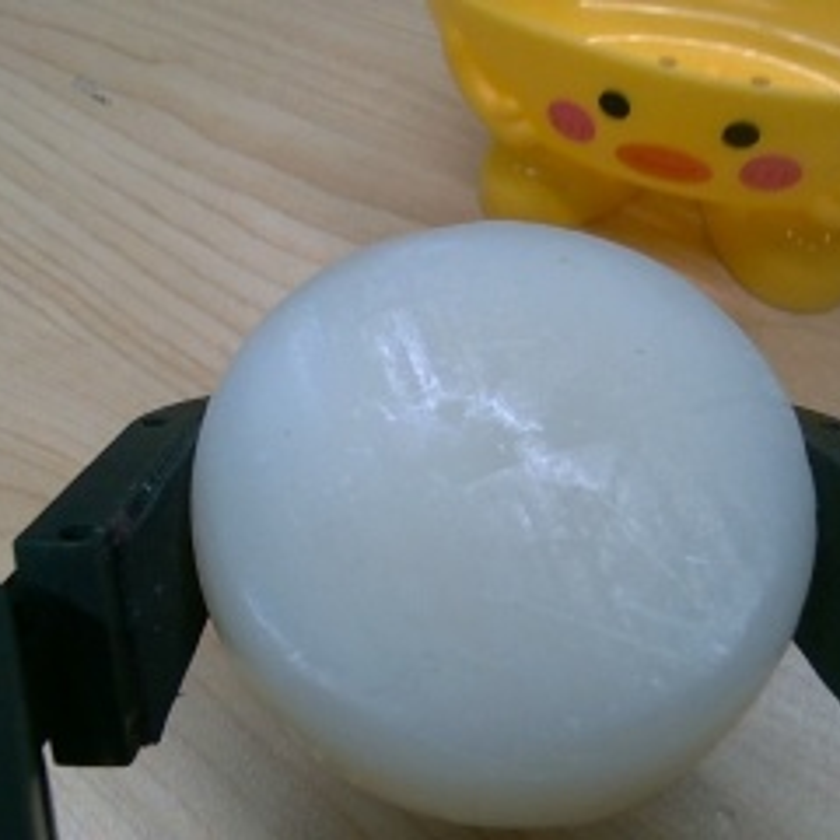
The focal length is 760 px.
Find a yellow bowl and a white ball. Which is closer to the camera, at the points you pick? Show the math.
Yellow bowl: pixel (799, 113), depth ≈ 11.8 cm
White ball: pixel (505, 505), depth ≈ 7.0 cm
Compare the depths: 7.0 < 11.8
Closer: white ball
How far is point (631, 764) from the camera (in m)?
0.07
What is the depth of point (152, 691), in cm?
7.2
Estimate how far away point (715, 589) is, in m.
0.07
